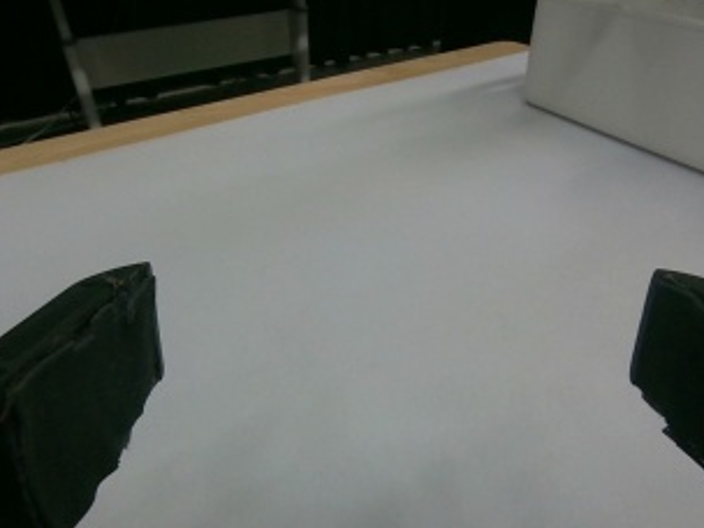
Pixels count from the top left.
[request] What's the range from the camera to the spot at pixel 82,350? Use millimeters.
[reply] Approximately 68 millimeters
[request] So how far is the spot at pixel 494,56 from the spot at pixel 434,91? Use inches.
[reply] Approximately 6.9 inches
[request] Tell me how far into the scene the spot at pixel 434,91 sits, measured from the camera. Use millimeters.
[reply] Approximately 493 millimeters
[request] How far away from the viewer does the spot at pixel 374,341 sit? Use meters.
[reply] Approximately 0.234 meters
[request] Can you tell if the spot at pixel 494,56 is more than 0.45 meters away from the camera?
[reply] Yes
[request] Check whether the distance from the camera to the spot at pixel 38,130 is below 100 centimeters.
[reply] No
